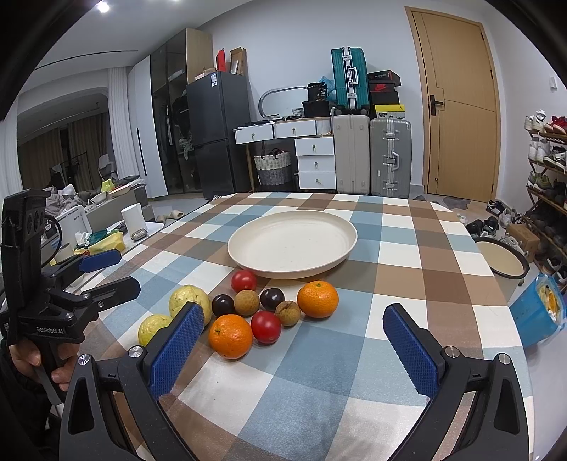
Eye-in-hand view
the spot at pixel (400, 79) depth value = 5.2 ft.
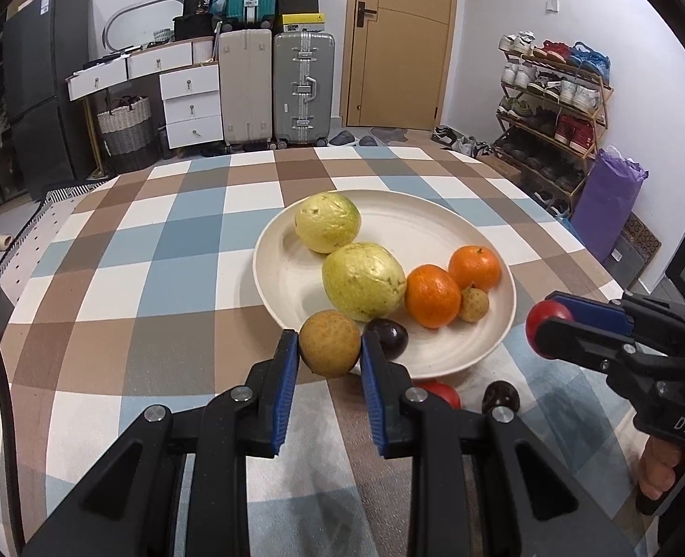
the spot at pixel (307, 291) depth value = 0.8 ft.
